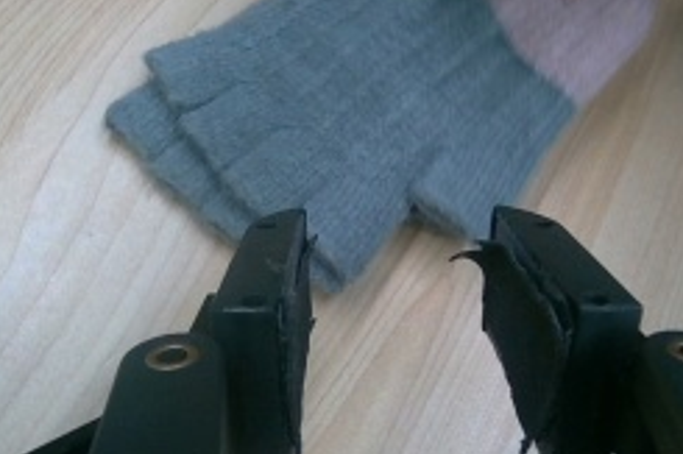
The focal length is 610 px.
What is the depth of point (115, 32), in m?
0.206
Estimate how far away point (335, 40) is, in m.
0.210
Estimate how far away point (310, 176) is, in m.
0.189
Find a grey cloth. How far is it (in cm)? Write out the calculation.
Pixel: (358, 107)
Edges: (243, 11), (467, 236)
Apparent span = √((467 − 243)² + (236 − 11)²) = 317 px
True span ≈ 10.9 cm
Distance from the camera = focal length × true span / apparent span = 610 × 10.9 / 317 = 21.0 cm
